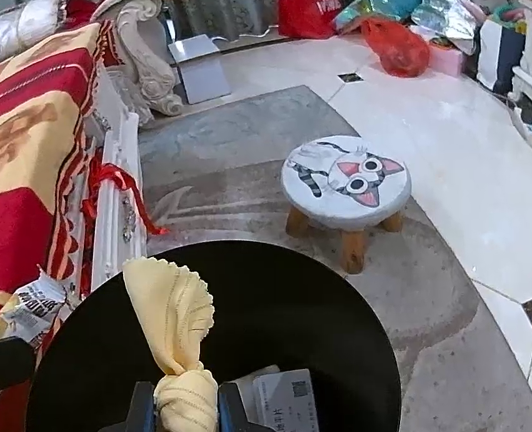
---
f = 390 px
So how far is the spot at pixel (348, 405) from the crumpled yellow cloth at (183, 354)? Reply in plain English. Somewhere around 18.1 centimeters.
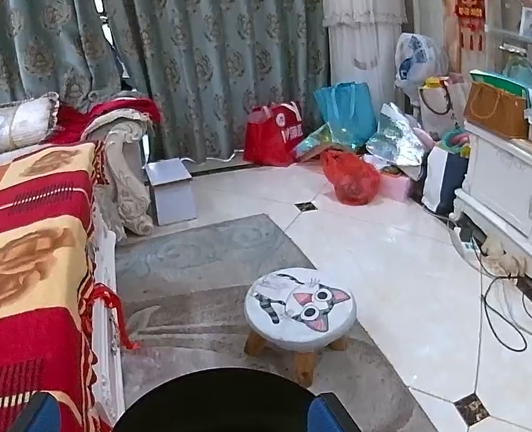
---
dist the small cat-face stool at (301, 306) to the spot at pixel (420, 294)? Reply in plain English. roughly 54.2 centimeters
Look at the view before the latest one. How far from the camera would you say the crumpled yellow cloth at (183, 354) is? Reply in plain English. 11.1 centimeters from the camera.
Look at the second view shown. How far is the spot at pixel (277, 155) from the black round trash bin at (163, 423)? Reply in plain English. That's roughly 196.2 centimeters.
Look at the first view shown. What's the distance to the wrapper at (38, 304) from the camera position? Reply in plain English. Around 12.4 centimeters.
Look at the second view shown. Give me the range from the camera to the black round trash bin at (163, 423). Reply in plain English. The depth is 31.7 centimeters.
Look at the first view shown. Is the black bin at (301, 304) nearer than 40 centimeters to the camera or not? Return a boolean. true
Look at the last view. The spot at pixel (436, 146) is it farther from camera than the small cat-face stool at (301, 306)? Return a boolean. true
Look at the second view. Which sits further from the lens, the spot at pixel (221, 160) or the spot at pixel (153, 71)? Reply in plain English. The spot at pixel (221, 160) is the more distant one.
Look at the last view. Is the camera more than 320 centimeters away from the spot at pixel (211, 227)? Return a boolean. false
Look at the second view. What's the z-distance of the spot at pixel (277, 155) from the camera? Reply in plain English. About 219.6 centimeters.
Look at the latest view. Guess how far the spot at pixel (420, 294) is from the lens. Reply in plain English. About 119.5 centimeters.
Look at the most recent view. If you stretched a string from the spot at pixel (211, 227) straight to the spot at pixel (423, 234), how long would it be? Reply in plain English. That's roughly 88.3 centimeters.
